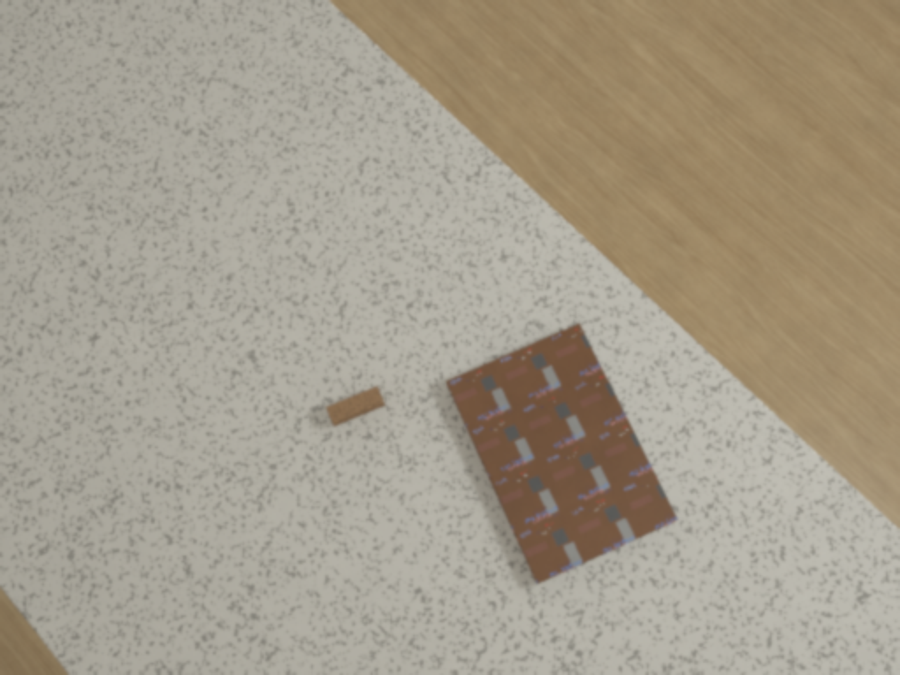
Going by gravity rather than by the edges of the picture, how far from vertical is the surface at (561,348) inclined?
90 deg
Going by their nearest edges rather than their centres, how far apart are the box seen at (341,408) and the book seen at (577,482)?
7cm
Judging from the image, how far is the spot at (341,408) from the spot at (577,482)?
25cm
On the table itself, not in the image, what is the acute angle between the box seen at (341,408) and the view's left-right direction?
23 deg
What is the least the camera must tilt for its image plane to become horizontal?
17 deg
